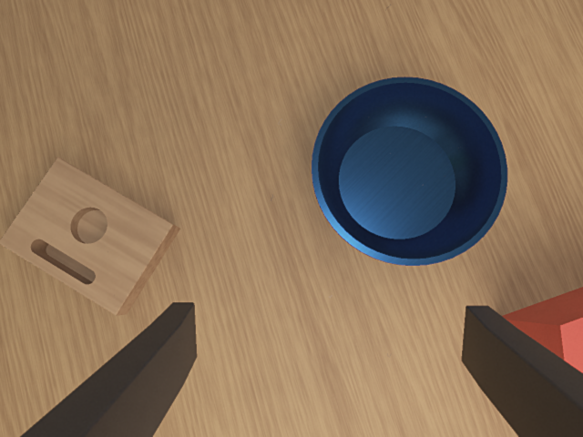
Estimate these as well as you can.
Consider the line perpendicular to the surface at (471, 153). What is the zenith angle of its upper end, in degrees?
58

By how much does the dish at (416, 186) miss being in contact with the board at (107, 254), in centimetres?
8

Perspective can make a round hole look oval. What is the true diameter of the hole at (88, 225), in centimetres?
2

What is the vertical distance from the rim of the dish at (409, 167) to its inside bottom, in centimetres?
3

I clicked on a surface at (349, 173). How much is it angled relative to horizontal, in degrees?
0

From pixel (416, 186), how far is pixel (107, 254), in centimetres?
18

